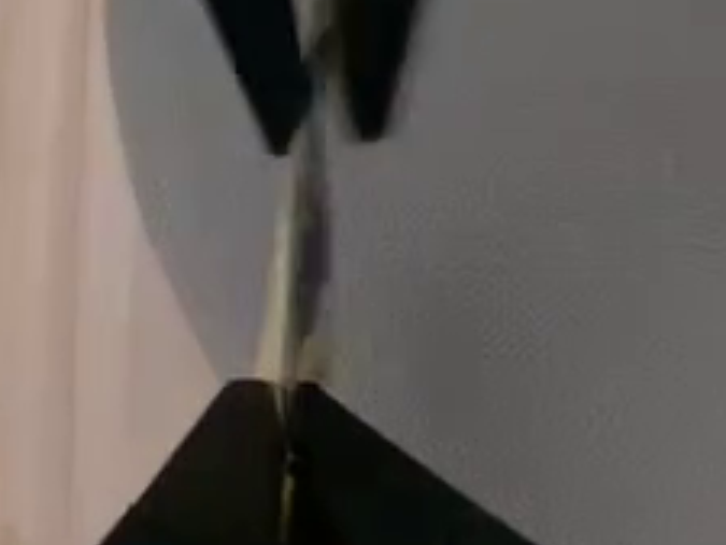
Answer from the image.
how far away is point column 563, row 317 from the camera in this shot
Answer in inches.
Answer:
about 6.9 inches
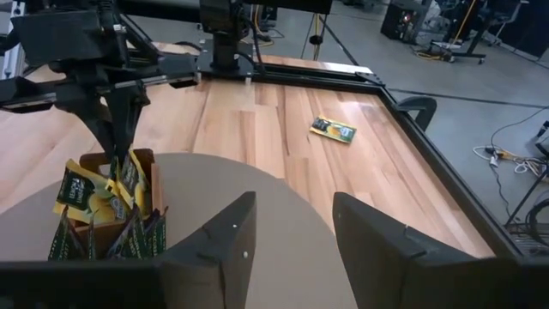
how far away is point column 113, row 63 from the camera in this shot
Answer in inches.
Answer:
about 9.9 inches
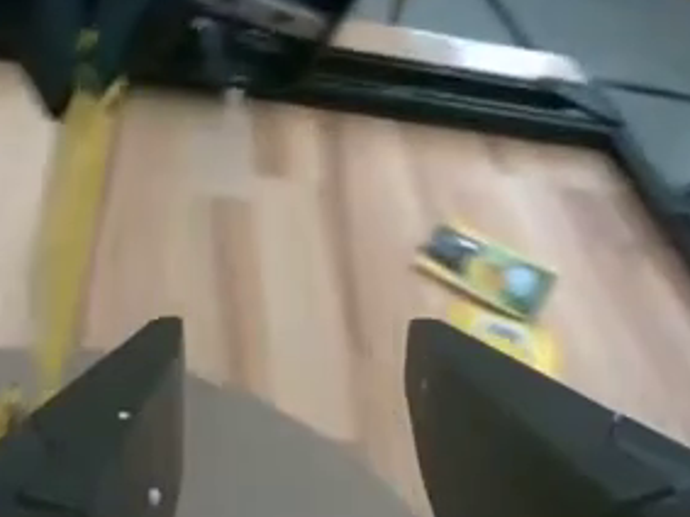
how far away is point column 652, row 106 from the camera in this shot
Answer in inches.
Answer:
about 117.2 inches
